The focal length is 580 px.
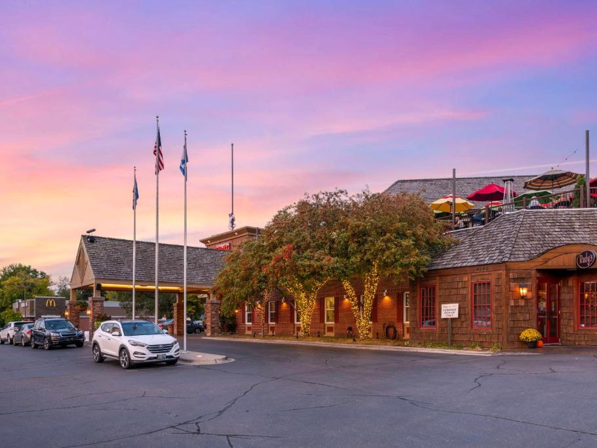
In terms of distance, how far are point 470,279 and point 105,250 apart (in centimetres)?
2696

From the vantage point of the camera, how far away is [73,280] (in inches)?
1751

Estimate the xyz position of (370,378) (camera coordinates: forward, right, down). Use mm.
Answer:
(15287, 1914, 4086)

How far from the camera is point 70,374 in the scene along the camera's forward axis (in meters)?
18.4

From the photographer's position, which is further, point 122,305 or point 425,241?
point 122,305

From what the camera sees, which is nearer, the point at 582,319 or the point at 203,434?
the point at 203,434

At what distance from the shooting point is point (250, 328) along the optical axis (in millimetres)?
45039

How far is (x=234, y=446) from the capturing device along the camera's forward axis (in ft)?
27.8

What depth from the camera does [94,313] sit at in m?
38.5

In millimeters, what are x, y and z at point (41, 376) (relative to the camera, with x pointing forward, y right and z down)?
(18314, -8119, 4806)

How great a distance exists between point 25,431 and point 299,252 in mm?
20416

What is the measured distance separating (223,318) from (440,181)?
814 inches

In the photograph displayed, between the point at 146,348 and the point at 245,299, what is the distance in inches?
742

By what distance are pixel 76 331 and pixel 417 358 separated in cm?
1977

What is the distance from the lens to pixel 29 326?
35.5m

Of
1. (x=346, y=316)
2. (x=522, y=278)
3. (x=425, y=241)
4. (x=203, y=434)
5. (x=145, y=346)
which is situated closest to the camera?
(x=203, y=434)

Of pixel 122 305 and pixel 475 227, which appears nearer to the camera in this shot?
pixel 475 227

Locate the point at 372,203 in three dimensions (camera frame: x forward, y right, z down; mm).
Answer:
(28185, 3625, -1026)

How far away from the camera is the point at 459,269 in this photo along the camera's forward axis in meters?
25.2

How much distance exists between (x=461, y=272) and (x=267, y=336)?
59.7 feet

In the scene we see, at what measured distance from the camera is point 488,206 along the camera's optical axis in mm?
28830

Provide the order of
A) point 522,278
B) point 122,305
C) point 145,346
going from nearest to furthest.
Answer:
point 145,346 → point 522,278 → point 122,305

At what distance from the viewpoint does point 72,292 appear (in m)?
43.5
